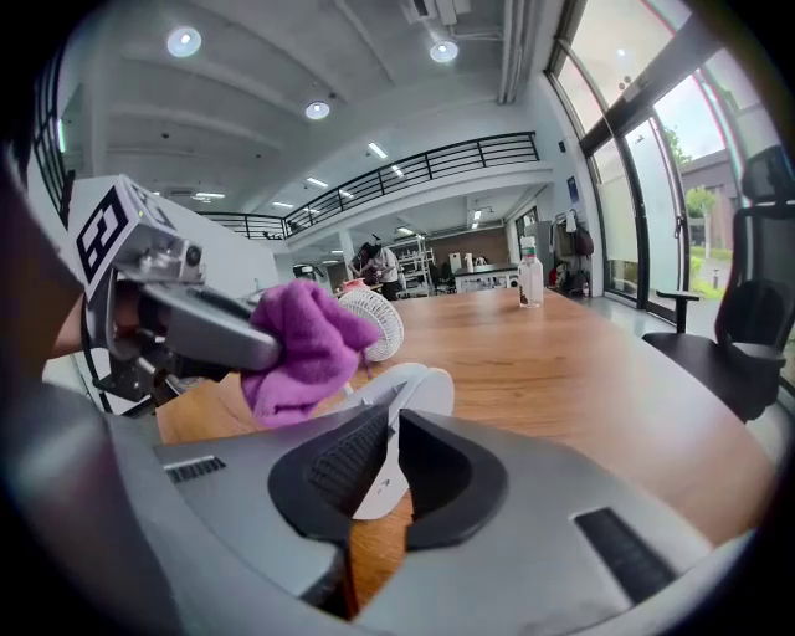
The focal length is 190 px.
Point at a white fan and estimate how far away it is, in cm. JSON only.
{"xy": [365, 303], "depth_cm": 32.5}
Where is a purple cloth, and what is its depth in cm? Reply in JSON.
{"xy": [321, 337], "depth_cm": 10.2}
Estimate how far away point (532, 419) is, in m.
0.160
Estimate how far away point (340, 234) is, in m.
4.747
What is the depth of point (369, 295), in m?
0.330
